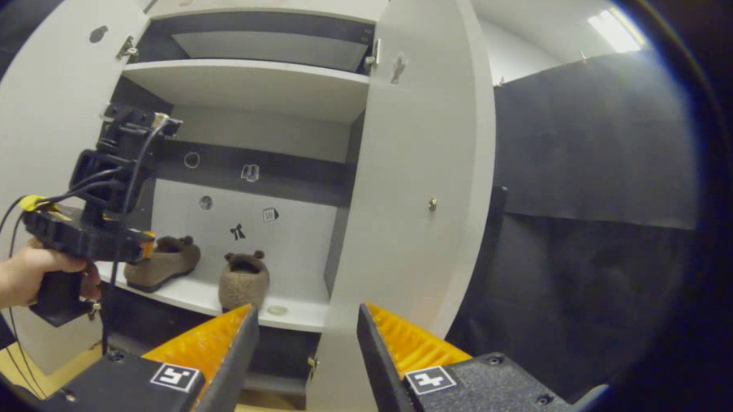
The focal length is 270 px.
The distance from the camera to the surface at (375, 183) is 28.3 centimetres.
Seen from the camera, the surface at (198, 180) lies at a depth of 56.5 centimetres.
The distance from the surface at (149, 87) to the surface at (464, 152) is 62.3 centimetres.
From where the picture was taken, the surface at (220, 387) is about 5.9 centimetres away.
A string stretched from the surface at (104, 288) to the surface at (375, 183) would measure 57.9 centimetres.
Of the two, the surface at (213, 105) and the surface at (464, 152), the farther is the surface at (213, 105).
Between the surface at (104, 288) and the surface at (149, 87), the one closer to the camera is the surface at (104, 288).
